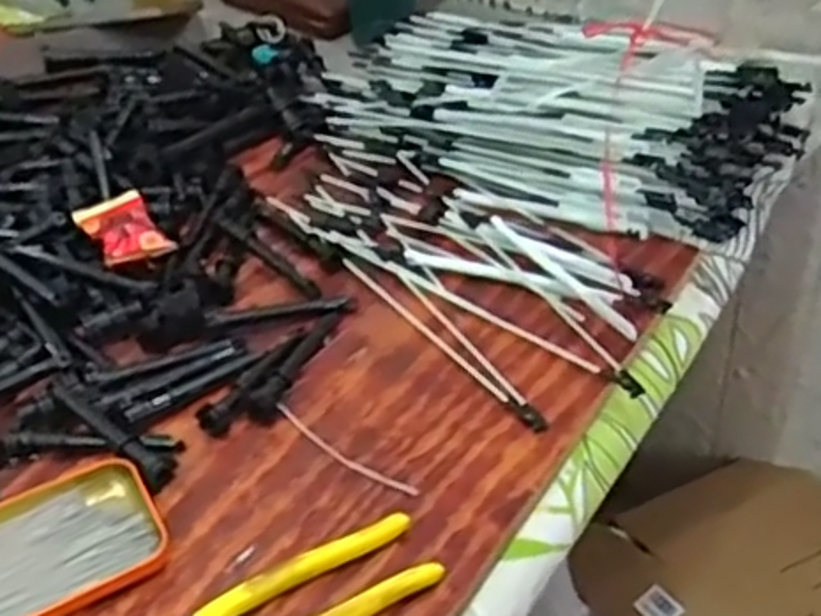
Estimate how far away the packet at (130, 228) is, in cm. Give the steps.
Opposite edges: (71, 214), (176, 247)
Physical span: about 7.2 cm
Apparent span = sqrt((176 - 71)^2 + (247 - 214)^2) = 110 px
Focal length: about 1060 px
Depth = focal length * physical span / apparent span = 1060 * 7.2 / 110 = 69.4 cm
